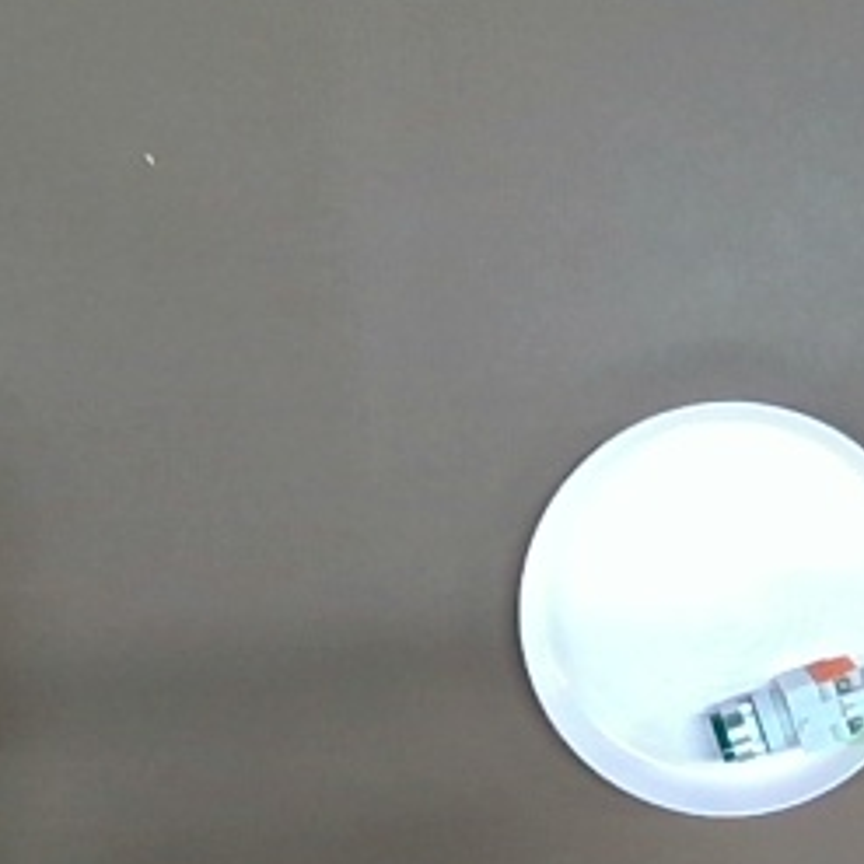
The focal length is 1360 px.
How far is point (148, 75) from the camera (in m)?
0.582
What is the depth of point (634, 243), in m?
0.594
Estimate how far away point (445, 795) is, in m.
0.628
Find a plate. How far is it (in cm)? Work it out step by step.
Position in the image: (729, 543)
Opposite edges: (727, 404), (727, 813)
Apparent size = 813 - 404 = 409 px
True size ≈ 18.3 cm
Distance from the camera = focal length × true size / apparent size = 1360 × 18.3 / 409 = 60.9 cm
